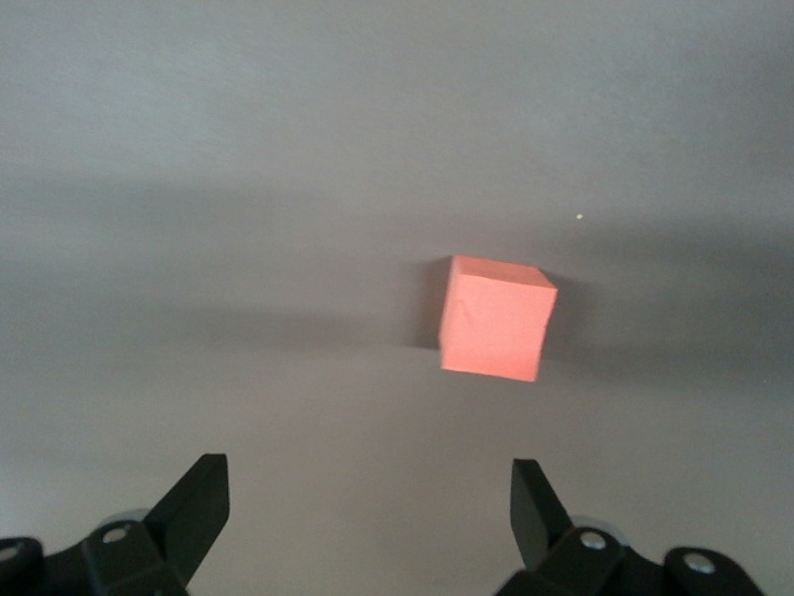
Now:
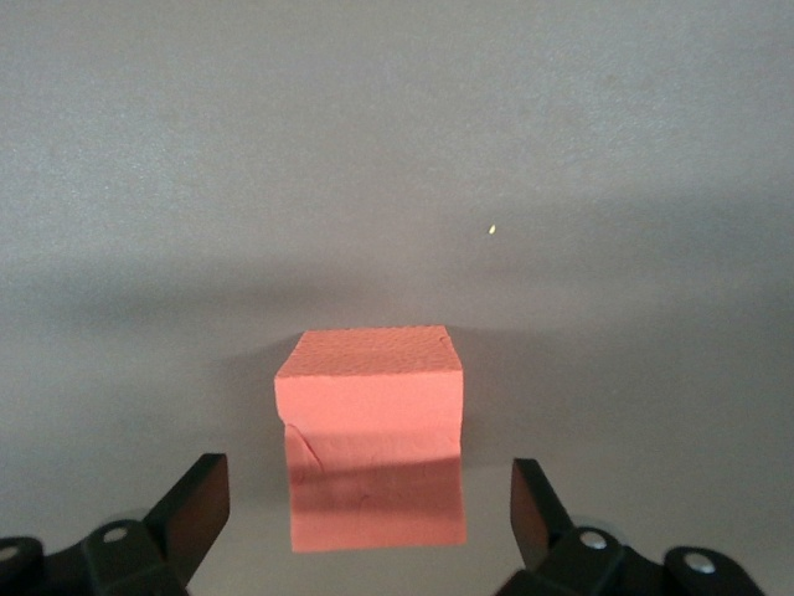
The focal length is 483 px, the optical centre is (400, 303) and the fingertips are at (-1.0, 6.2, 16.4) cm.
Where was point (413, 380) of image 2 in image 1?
[530, 289]
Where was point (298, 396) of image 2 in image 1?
[469, 285]
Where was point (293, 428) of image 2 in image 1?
[462, 301]
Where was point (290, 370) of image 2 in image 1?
[465, 271]
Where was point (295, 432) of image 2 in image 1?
[462, 304]
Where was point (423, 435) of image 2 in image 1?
[527, 317]
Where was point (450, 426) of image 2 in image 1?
[542, 316]
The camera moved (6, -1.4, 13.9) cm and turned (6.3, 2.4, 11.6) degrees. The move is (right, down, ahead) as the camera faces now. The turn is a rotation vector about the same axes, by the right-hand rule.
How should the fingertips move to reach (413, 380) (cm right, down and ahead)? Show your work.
Same point in image 1: (530, 289)
Lens distortion: small
Without the rotation = (530, 289) rotated by (-6.3, -2.4, -11.6) degrees = (509, 318)
Parallax in x = 509 − 413 = 96 px
Pixels from centre = 509 − 400 = 109 px
Depth = (focal length × move right − pixels from centre × move ahead) / parallax = (483 × 6 − 109 × 13.9) / 96 = (2898 − 1515.1) / 96 = 1382.9 / 96 = 14.4 cm
Right of the camera = (x − centre x) × depth / focal length = (413 − 400) × 14.4 / 483 = 0.4 cm
Down from the camera = (y − centre y) × depth / focal length = (380 − 303) × 14.4 / 483 = 2.3 cm
Offset = (right, down, depth) − fingertips = (0.4, 2.3, 14.4) − (-1.0, 6.2, 16.4) = (1.4, -3.9, -2.0) cm
Between the fingers? no
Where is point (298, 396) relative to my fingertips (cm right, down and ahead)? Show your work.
Same point in image 1: (469, 285)
Lens distortion: small
Without the rotation = (469, 285) rotated by (-6.3, -2.4, -11.6) degrees = (449, 326)
Parallax in x = 449 − 298 = 151 px
Pixels from centre = 449 − 400 = 49 px
Depth = (focal length × move right − pixels from centre × move ahead) / parallax = (483 × 6 − 49 × 13.9) / 151 = (2898 − 681.1) / 151 = 2216.9 / 151 = 14.7 cm
Right of the camera = (x − centre x) × depth / focal length = (298 − 400) × 14.7 / 483 = -3.1 cm
Down from the camera = (y − centre y) × depth / focal length = (396 − 303) × 14.7 / 483 = 2.8 cm
Offset = (right, down, depth) − fingertips = (-3.1, 2.8, 14.7) − (-1.0, 6.2, 16.4) = (-2.1, -3.4, -1.7) cm
Between the fingers? no
